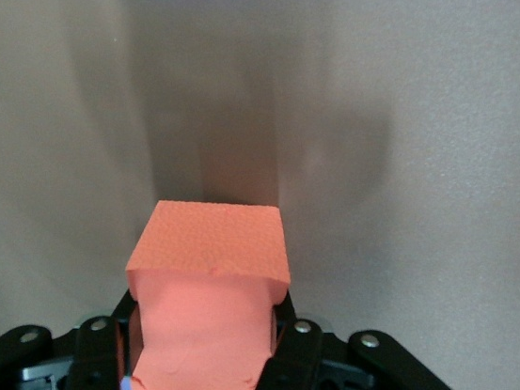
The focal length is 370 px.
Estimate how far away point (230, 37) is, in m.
0.152
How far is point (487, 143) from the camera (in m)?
0.136
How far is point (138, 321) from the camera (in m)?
0.132
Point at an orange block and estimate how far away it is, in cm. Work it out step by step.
Position in the image: (208, 267)
Edges: (133, 295), (284, 295)
Size in the image = 284 - 133 = 151 px
Physical size ~ 5.4 cm
Depth = focal length * physical size / size in the image = 370 * 5.4 / 151 = 13.2 cm
